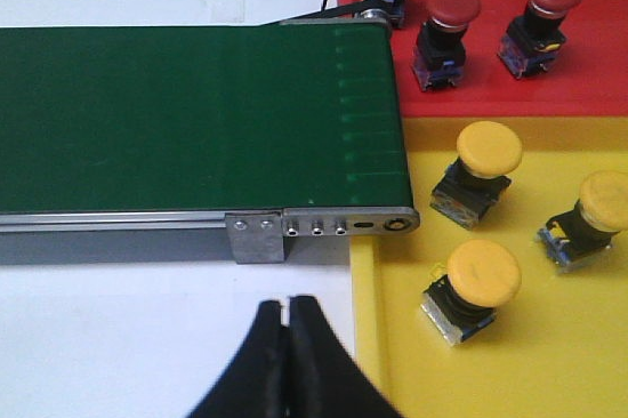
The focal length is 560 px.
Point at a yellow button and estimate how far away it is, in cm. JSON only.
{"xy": [484, 273], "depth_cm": 29.7}
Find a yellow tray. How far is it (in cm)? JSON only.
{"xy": [547, 393], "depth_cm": 33.7}
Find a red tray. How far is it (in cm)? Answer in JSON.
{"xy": [603, 71], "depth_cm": 46.3}
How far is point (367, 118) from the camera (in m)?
0.36
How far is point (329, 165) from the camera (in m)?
0.34
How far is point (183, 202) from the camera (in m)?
0.33
